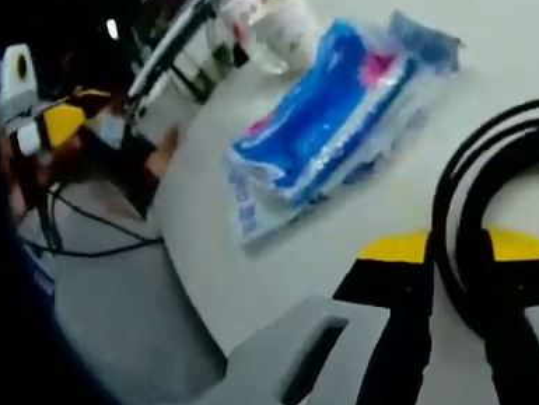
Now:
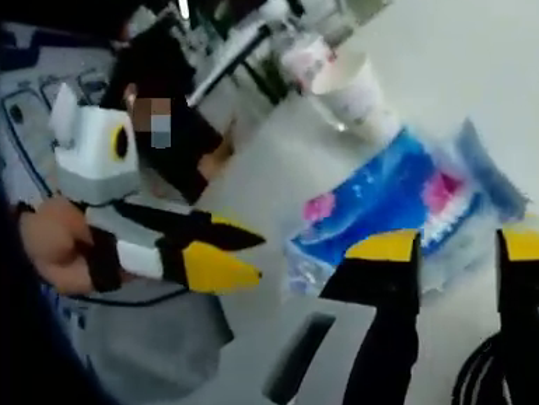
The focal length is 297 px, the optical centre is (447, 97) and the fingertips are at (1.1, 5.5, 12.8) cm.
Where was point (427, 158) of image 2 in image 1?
[358, 41]
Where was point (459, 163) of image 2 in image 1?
[390, 38]
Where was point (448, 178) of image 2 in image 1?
[381, 57]
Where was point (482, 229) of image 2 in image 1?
[419, 86]
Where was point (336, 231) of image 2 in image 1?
[274, 128]
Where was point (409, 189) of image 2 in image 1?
[344, 76]
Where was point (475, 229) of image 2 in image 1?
[414, 87]
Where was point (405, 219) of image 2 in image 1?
[343, 105]
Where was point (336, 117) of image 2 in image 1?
[272, 51]
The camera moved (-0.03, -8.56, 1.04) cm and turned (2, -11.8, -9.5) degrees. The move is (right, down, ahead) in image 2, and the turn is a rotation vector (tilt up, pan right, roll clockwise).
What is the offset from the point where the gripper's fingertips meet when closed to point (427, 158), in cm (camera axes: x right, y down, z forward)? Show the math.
Same point in image 1: (358, 41)
Lens distortion: small
Without the rotation = (358, 41) rotated by (-2, 11.8, 9.5) degrees = (431, 45)
Shift in y = 45 - 158 = -113 px
Pixels from centre = 45 - 97 = -52 px
Depth = (focal length * move down - pixels from centre * move ahead) / shift = (297 * (-8.56) - (-52) * 1.04) / (-113) = (-2542.32 - (-54.08)) / (-113) = -2488.24 / (-113) = 22.0 cm
Right of the camera = (x - centre x) * depth / focal length = (427 - 447) * 22.0 / 297 = -1.5 cm
Down from the camera = (y - centre y) * depth / focal length = (158 - 97) * 22.0 / 297 = 4.5 cm
From the fingertips = (right, down, depth) - fingertips = (-1.5, 4.5, 22.0) - (1.1, 5.5, 12.8) = (-2.6, -1.0, 9.2) cm
Is that point where the fingertips would close? no
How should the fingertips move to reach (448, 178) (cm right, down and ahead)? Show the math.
Same point in image 1: (381, 57)
Lens distortion: small
Without the rotation = (381, 57) rotated by (-2, 11.8, 9.5) degrees = (450, 63)
Shift in y = 63 - 178 = -115 px
Pixels from centre = 63 - 97 = -34 px
Depth = (focal length * move down - pixels from centre * move ahead) / shift = (297 * (-8.56) - (-34) * 1.04) / (-115) = (-2542.32 - (-35.36)) / (-115) = -2506.96 / (-115) = 21.8 cm
Right of the camera ≈ 0.1 cm
Down from the camera ≈ 6.1 cm
From the fingertips = (right, down, depth) - fingertips = (0.1, 6.1, 21.8) - (1.1, 5.5, 12.8) = (-1.0, 0.6, 9.0) cm
Is that point where the fingertips would close? no
